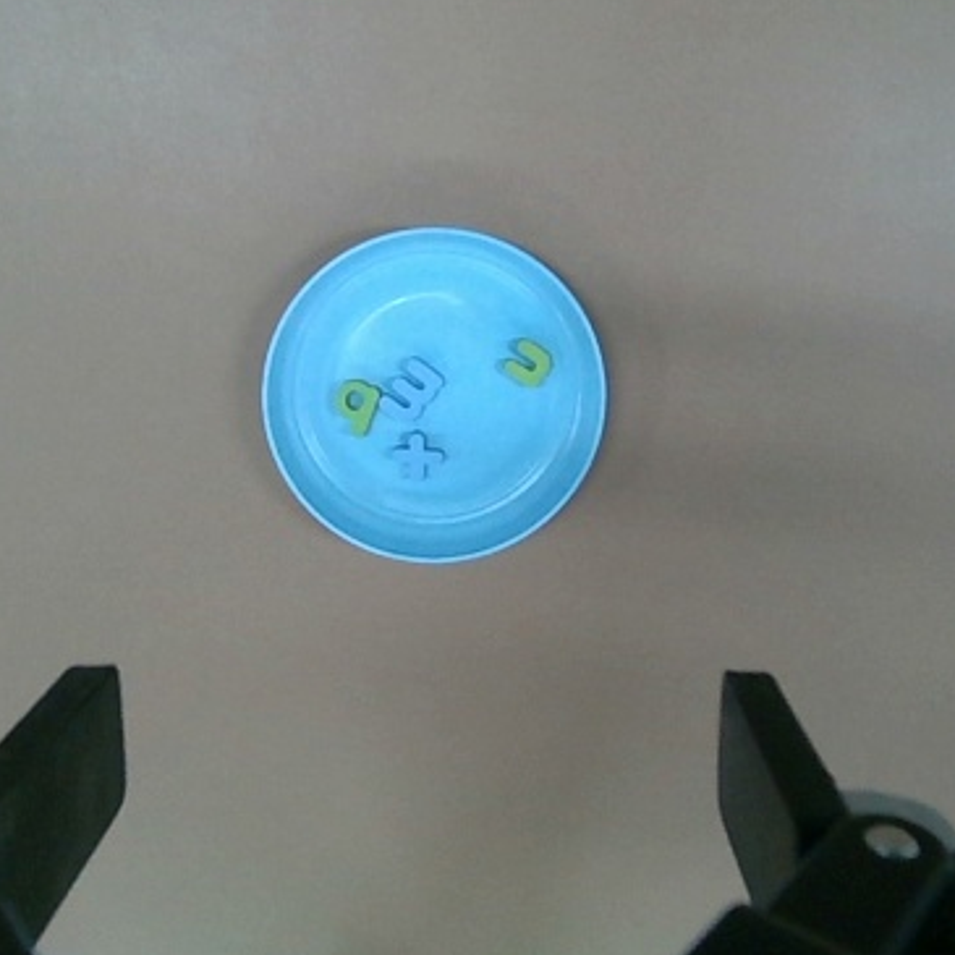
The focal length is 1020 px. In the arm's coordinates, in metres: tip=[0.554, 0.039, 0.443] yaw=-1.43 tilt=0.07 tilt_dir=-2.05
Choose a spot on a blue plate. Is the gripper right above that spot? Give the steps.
Blue plate: at (433, 388)
Where the gripper would land: (423, 353)
Gap right in the picture ≈ 0.005 m
Gap up in the picture ≈ -0.021 m
Picture right, in the arm's axes = (cos(yaw), sin(yaw)) = (cos(-1.43), sin(-1.43)) = (0.140, -0.990)
Picture up, in the arm's axes = (-sin(yaw), cos(yaw)) = (0.990, 0.140)
Move = gap right * picture right + gap up * picture up = 0.005 * (0.140, -0.990) + (-0.021) * (0.990, 0.140) = (-0.020, -0.008) m
Target = tip + move = (0.554, 0.039) + (-0.020, -0.008) = (0.534, 0.031) m
Distance to move = sqrt((-0.020)^2 + (-0.008)^2) = 0.022 m
Lined up (within 0.02 m)? 0.022 >= 0.02, so no
